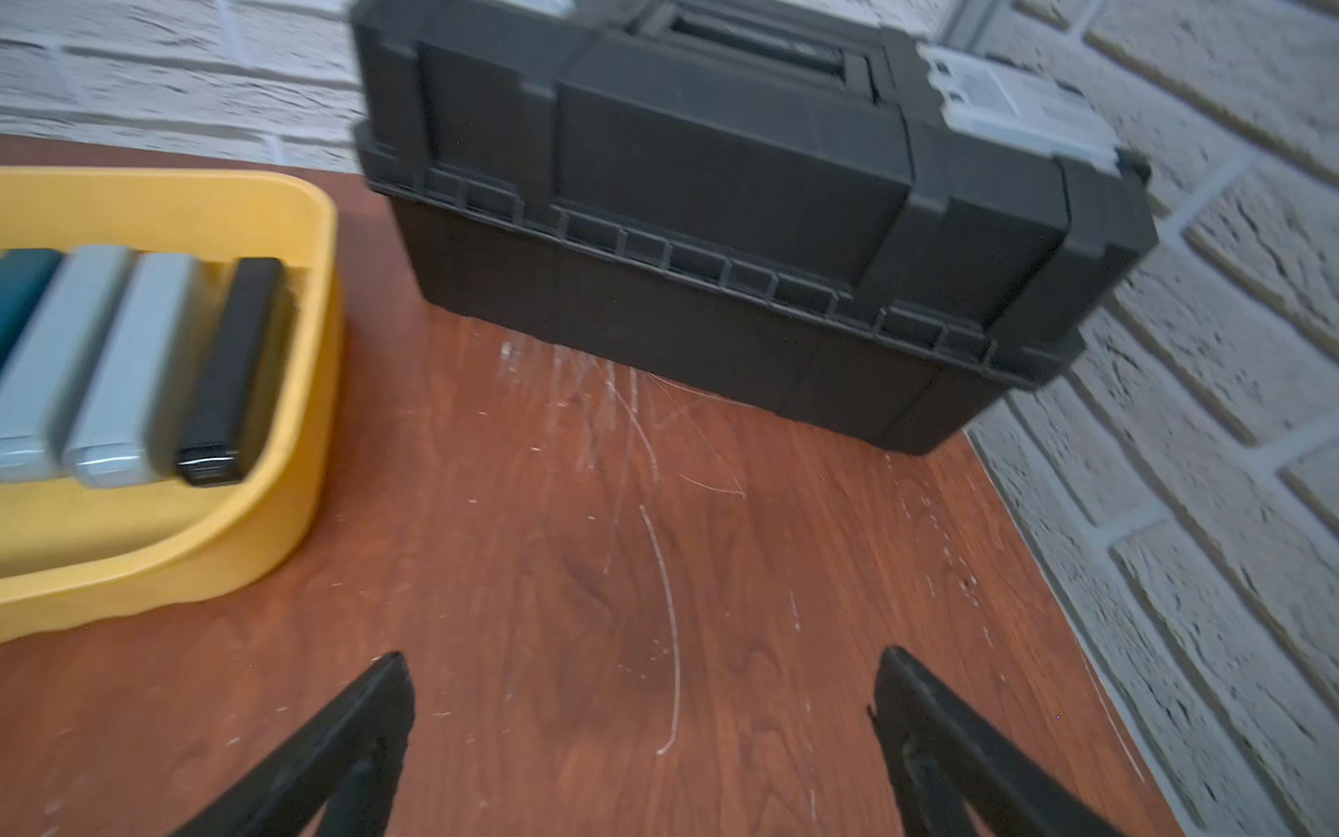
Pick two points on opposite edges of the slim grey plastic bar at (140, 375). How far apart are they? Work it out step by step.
Actual size ≈ 13.9 cm
Endpoints: (113, 487), (170, 253)
Apparent size = √((170 - 113)² + (487 - 253)²) = 241 px
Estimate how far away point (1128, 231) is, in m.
0.210
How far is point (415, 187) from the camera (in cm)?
25.8
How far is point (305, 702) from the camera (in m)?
0.201
